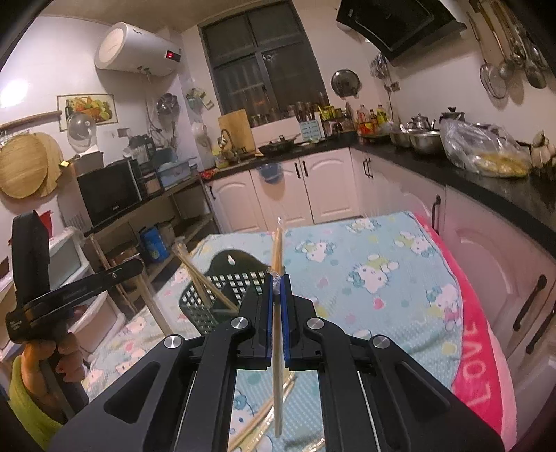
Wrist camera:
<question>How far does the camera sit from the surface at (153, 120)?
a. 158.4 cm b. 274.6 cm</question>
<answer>a</answer>
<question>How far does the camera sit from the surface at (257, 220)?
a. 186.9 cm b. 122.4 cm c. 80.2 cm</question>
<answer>a</answer>
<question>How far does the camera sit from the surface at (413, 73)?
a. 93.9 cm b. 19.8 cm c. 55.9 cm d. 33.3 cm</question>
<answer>a</answer>
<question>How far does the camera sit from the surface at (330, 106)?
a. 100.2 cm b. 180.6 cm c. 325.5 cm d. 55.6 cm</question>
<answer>b</answer>
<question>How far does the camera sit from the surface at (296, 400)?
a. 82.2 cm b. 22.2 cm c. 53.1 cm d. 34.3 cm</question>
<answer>b</answer>
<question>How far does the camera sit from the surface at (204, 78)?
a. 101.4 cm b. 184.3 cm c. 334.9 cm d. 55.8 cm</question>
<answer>b</answer>
